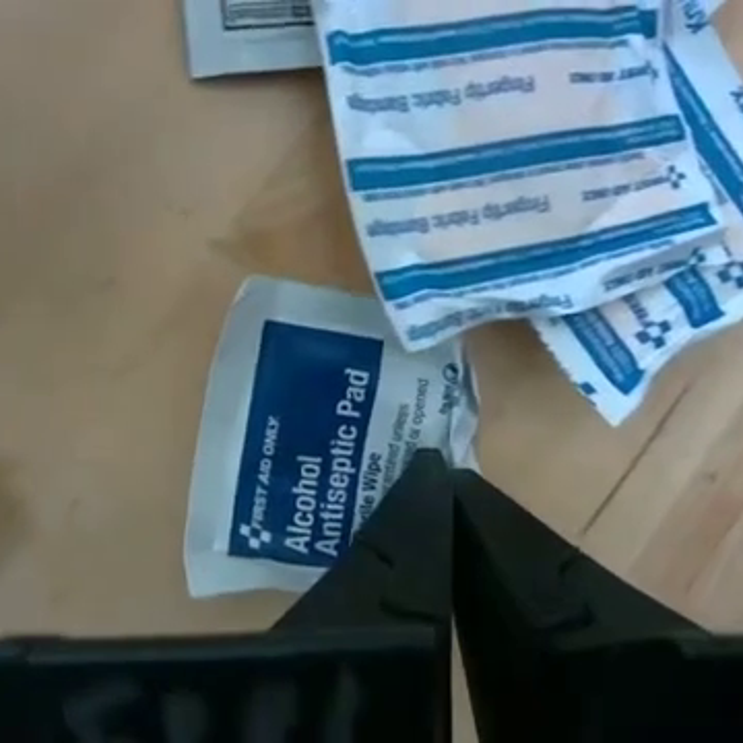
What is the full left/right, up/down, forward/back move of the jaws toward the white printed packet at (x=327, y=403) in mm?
left: 20 / up: 16 / forward: 0

